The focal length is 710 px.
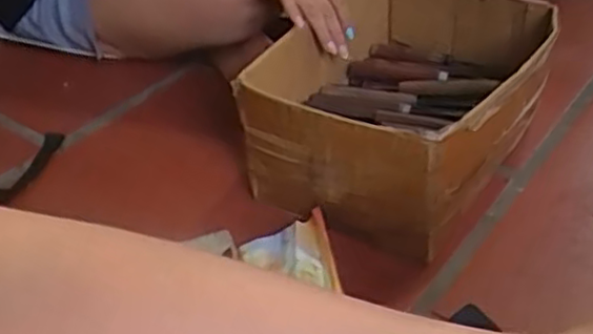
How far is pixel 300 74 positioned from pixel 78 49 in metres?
0.367

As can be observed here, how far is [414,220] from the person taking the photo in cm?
66.3

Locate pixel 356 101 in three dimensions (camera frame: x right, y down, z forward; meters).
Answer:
(0.070, -0.076, 0.821)

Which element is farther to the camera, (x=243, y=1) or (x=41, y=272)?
(x=243, y=1)

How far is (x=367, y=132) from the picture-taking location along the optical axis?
2.059 ft

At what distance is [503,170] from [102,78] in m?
0.593

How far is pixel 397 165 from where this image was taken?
632 mm

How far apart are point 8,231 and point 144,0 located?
28.61 inches

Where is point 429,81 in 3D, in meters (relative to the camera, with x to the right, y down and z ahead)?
(0.153, -0.099, 0.813)

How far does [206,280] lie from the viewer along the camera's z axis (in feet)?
0.838

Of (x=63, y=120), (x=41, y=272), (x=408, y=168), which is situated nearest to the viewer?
(x=41, y=272)

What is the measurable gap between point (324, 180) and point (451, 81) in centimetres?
22.2

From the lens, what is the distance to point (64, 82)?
1.073m

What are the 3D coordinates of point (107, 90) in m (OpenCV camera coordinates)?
(-0.275, -0.111, 1.055)

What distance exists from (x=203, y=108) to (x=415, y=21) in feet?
0.998

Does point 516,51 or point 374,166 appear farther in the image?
point 516,51

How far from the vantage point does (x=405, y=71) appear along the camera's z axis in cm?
84.2

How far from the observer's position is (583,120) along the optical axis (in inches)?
34.15

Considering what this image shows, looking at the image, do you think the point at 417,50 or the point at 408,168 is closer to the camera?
the point at 408,168

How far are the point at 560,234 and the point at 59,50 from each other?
2.416 ft

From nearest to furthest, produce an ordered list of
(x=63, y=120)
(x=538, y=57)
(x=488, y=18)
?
(x=538, y=57), (x=488, y=18), (x=63, y=120)

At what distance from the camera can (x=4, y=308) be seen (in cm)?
22.8

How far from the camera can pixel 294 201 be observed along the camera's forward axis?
0.736 metres
